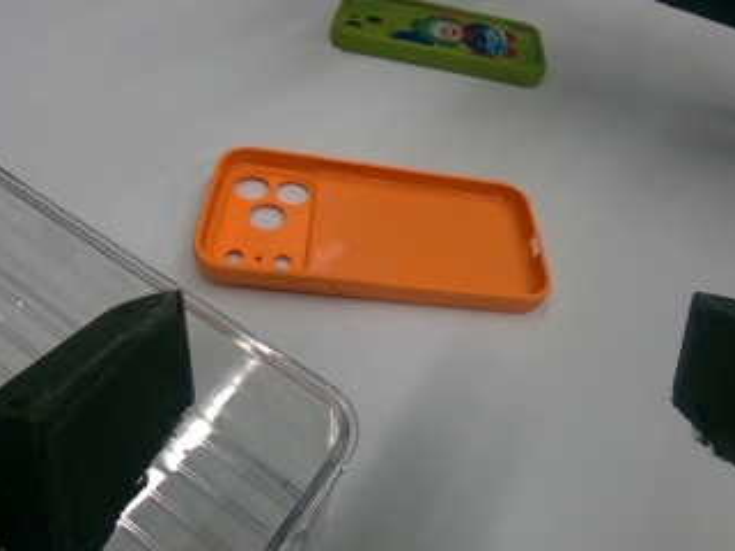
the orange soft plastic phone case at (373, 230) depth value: 23.5 centimeters
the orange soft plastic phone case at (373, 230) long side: 15.7 centimeters
